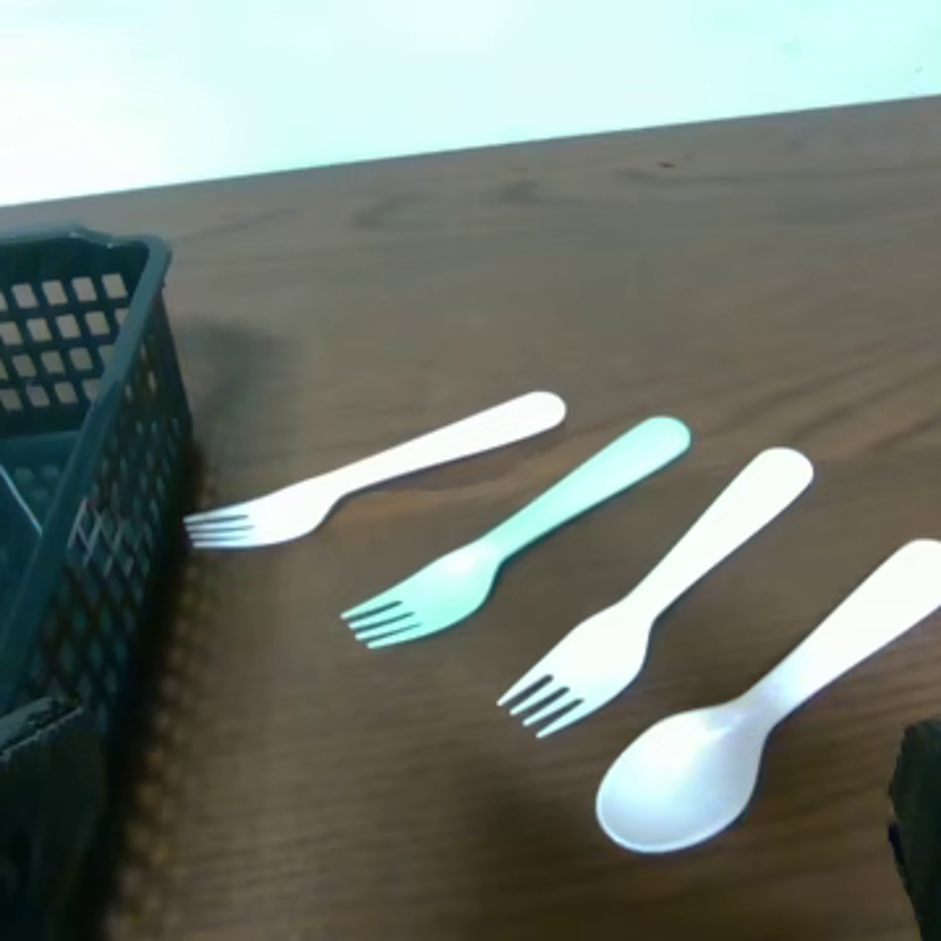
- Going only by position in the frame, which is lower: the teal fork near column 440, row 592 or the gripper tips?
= the gripper tips
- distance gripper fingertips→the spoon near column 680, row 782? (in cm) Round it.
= 16
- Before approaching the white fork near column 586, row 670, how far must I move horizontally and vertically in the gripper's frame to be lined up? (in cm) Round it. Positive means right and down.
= [3, 10]
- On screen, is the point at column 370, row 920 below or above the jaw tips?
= below
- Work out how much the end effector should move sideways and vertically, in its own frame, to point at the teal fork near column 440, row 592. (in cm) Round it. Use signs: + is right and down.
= [-2, 9]
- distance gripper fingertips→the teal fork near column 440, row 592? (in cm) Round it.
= 20
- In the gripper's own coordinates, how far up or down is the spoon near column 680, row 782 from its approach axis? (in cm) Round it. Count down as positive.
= 11
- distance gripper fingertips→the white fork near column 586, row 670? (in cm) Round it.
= 18
